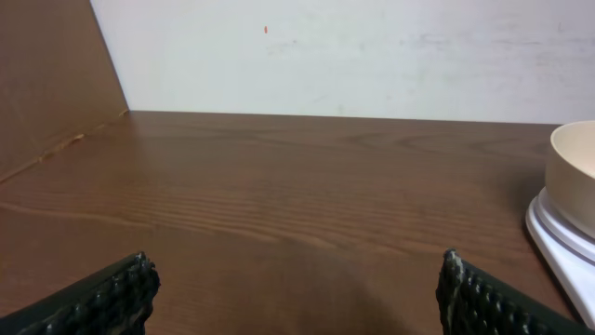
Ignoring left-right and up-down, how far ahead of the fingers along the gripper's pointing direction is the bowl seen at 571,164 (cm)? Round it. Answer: 15 cm ahead.
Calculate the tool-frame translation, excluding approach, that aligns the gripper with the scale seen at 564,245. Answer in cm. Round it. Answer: The gripper should go 24 cm right and 11 cm down.
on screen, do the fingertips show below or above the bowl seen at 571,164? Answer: The fingertips appear below the bowl seen at 571,164 in the shot.
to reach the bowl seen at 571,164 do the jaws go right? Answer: yes
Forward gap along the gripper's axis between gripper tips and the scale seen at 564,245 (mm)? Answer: Approx. 143 mm.
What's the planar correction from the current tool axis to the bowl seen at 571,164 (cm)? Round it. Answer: The alignment correction needed for the bowl seen at 571,164 in the gripper's frame is 22 cm right and 3 cm down.
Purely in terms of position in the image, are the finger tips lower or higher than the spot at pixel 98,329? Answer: The finger tips are higher in the image.
